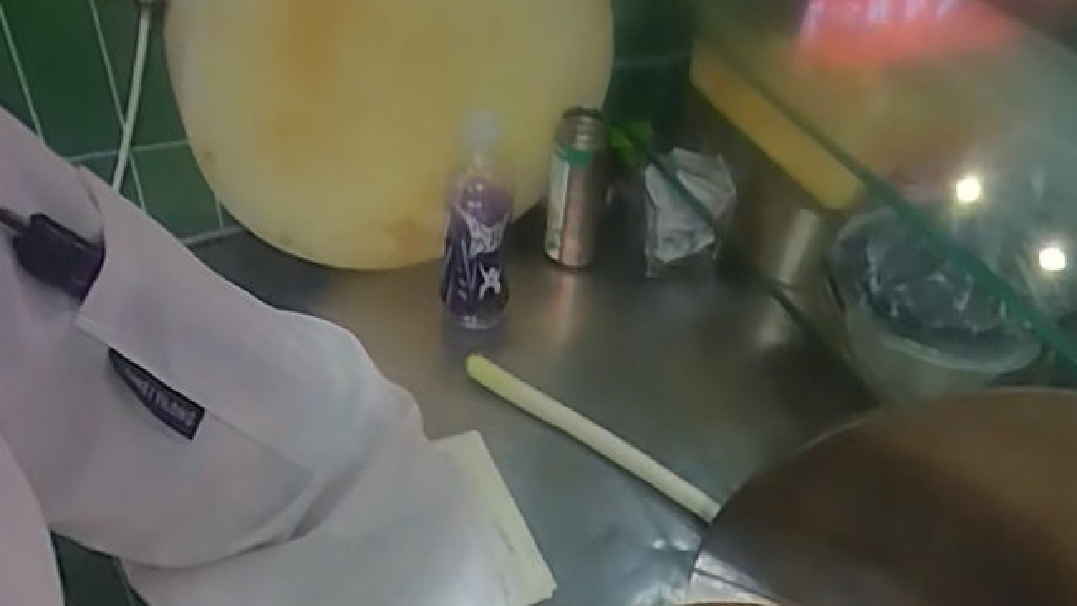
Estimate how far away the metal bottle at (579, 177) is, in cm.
99.5
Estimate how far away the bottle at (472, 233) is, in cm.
91.0
